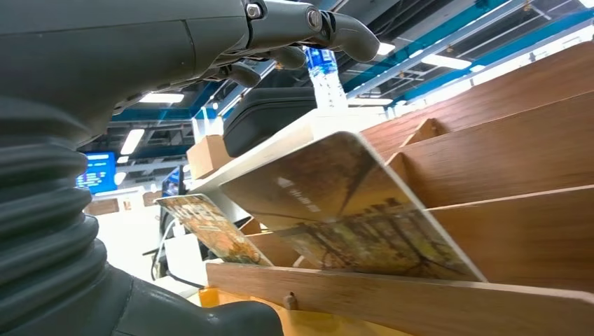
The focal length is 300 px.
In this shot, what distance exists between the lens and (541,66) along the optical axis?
167 mm

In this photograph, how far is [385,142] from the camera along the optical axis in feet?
0.822
